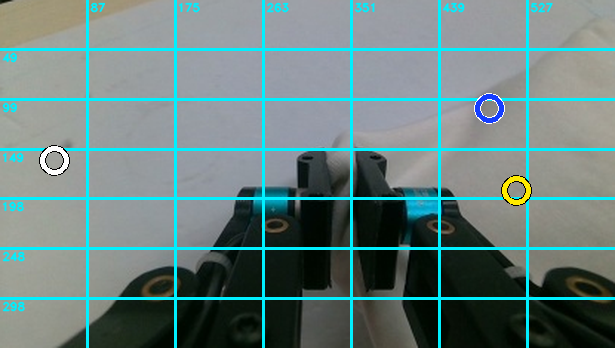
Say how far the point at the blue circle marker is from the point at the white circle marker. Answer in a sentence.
That's roughly 22.3 centimetres.

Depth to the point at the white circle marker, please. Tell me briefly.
About 15.5 centimetres from the camera.

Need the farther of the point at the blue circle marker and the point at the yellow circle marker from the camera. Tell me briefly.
The point at the blue circle marker, I'd say.

